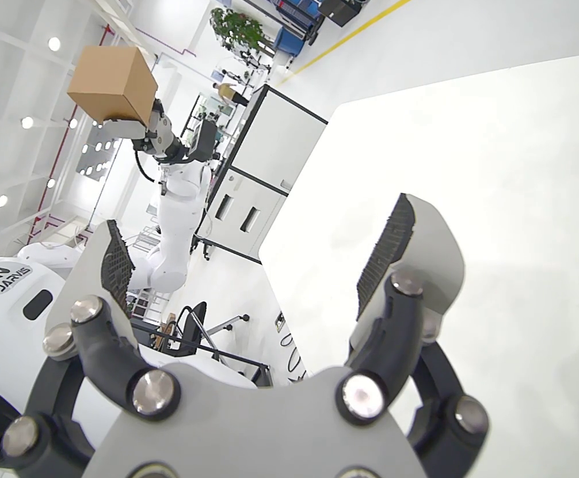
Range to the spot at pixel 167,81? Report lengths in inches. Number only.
214.3
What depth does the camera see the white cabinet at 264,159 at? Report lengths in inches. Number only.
46.5
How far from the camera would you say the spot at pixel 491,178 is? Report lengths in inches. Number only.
14.2
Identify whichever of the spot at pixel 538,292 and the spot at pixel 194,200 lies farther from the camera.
spot at pixel 194,200
